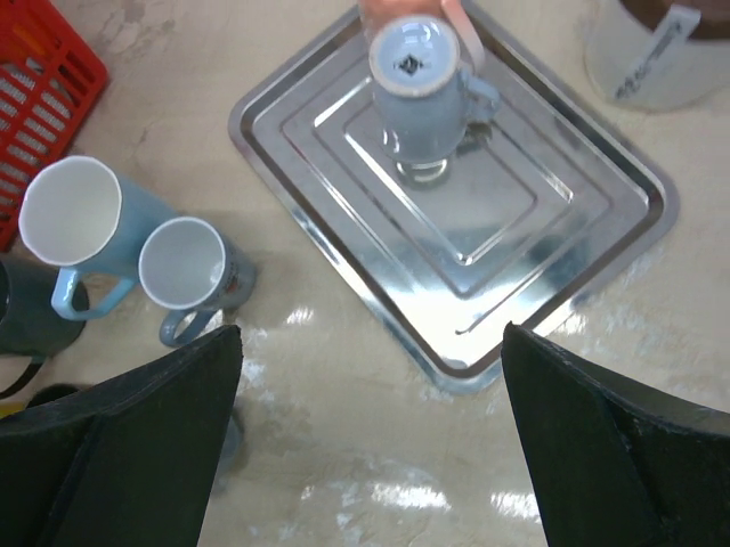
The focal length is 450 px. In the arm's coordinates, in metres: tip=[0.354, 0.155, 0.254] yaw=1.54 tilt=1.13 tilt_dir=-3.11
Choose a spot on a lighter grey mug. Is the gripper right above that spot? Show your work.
Lighter grey mug: pixel (427, 96)
Spot straight below the gripper: (411, 369)
Error right in the image ≈ 0.021 m
Error up in the image ≈ 0.192 m
Image right, in the arm's axes = (cos(yaw), sin(yaw)) = (cos(1.54), sin(1.54)) = (0.031, 1.000)
Image up, in the arm's axes = (-sin(yaw), cos(yaw)) = (-1.000, 0.031)
Move = error right × image right + error up × image up = 0.021 × (0.031, 1.000) + 0.192 × (-1.000, 0.031) = (-0.191, 0.027) m
Target = tip + move = (0.354, 0.155) + (-0.191, 0.027) = (0.163, 0.182) m
Distance to move = √((-0.191)² + 0.027²) = 0.193 m
Lined up (within 0.02 m)? 0.193 ≥ 0.02, so no
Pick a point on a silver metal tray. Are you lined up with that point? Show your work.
Silver metal tray: pixel (500, 236)
Spot straight below the gripper: (411, 369)
Error right in the image ≈ 0.079 m
Error up in the image ≈ 0.111 m
Image right, in the arm's axes = (cos(yaw), sin(yaw)) = (cos(1.54), sin(1.54)) = (0.031, 1.000)
Image up, in the arm's axes = (-sin(yaw), cos(yaw)) = (-1.000, 0.031)
Move = error right × image right + error up × image up = 0.079 × (0.031, 1.000) + 0.111 × (-1.000, 0.031) = (-0.109, 0.082) m
Target = tip + move = (0.354, 0.155) + (-0.109, 0.082) = (0.245, 0.237) m
Distance to move = √((-0.109)² + 0.082²) = 0.136 m
Lined up (within 0.02 m)? 0.136 ≥ 0.02, so no
